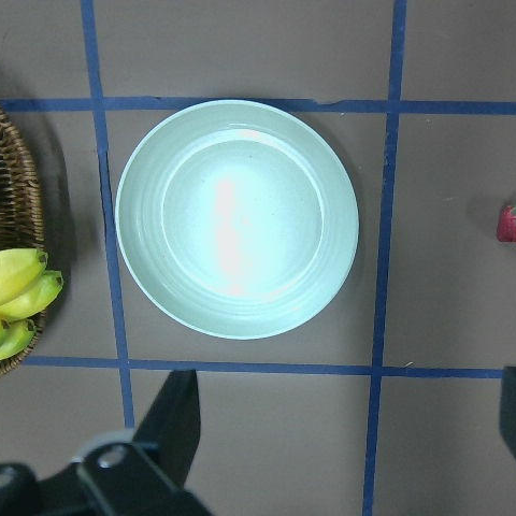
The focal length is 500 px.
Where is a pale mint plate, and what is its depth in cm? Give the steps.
Pixel: (238, 219)
Edge pixels: (120, 180), (353, 258)
Size in the image = sqrt((353 - 120)^2 + (258 - 180)^2) = 246 px
True size ≈ 19.6 cm
Distance from the camera = focal length * true size / size in the image = 500 * 19.6 / 246 = 39.8 cm
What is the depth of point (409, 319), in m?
0.451
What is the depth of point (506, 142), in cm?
40.4
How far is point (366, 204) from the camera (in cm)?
42.2
